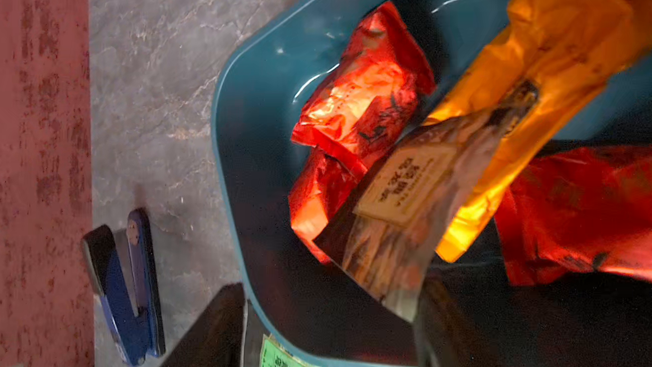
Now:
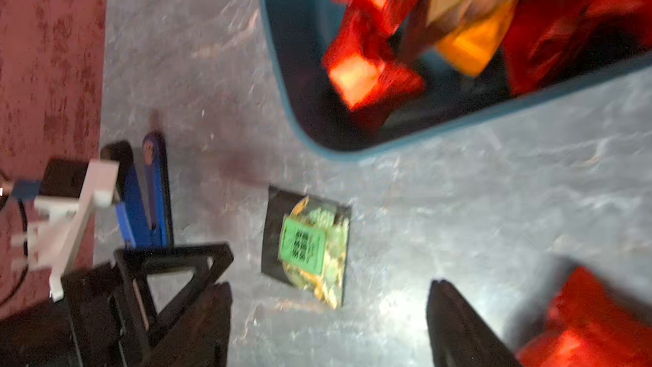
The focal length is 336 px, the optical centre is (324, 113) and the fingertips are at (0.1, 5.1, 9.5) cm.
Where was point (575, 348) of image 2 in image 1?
out of view
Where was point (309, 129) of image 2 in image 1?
[264, 304]
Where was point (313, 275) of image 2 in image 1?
out of view
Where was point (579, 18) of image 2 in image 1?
[589, 267]
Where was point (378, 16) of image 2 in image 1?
[348, 159]
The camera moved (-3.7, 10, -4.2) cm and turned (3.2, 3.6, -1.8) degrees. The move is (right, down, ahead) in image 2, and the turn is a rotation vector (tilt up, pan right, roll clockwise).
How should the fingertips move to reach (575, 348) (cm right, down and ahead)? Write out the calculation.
Match in image 1: out of view, so can't triangulate
Estimated depth ≈ 16.9 cm
Right of the camera ≈ 12.7 cm
Down from the camera ≈ 11.1 cm
Offset = (right, down, depth) - fingertips = (12.7, 11.1, 16.9) - (0.1, 5.1, 9.5) = (12.6, 6.0, 7.4) cm
Would closing now pinch that exact spot? no
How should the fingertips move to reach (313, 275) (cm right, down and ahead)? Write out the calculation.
Match in image 1: out of view, so can't triangulate
Estimated depth ≈ 28.8 cm
Right of the camera ≈ -1.0 cm
Down from the camera ≈ 12.9 cm
Offset = (right, down, depth) - fingertips = (-1.0, 12.9, 28.8) - (0.1, 5.1, 9.5) = (-1.1, 7.8, 19.3) cm
Would closing now pinch that exact spot? no
